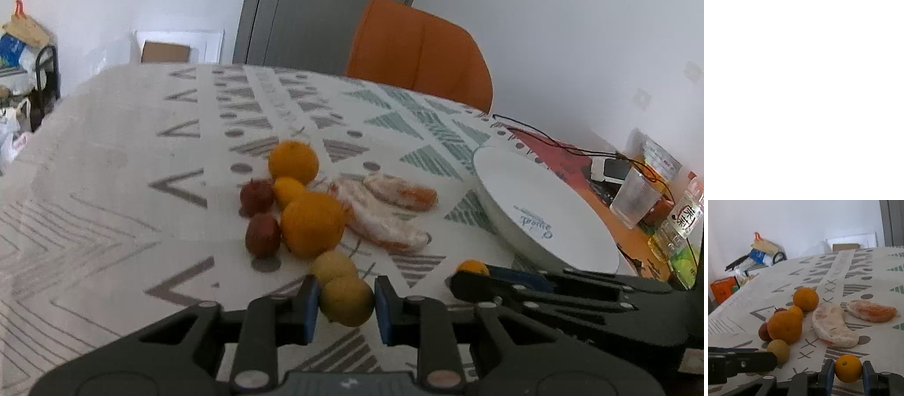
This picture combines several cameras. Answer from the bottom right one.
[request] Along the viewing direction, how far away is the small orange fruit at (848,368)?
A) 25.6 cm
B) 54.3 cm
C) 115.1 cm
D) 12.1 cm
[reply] D)
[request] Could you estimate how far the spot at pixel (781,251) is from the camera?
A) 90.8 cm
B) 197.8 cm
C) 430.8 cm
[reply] B)
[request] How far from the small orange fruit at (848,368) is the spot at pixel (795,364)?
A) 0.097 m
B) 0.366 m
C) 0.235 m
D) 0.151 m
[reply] A)
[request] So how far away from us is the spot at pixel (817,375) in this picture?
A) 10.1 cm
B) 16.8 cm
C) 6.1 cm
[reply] A)
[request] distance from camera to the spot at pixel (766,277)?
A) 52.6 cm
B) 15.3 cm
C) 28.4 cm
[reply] A)
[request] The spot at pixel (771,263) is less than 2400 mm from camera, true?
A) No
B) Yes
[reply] B)
